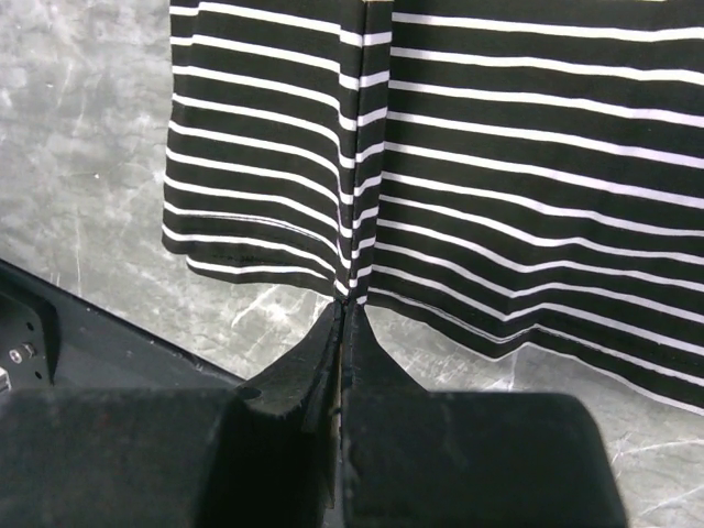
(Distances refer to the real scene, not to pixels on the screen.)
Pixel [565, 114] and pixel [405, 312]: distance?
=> 3.4 in
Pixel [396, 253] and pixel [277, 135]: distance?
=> 2.3 in
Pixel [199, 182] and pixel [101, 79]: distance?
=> 2.8 in
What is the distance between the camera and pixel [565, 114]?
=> 4.8 in
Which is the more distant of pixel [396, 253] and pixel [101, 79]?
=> pixel [101, 79]
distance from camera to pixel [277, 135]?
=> 6.1 in
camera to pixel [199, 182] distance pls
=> 6.7 in
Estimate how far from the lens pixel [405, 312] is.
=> 6.5 in
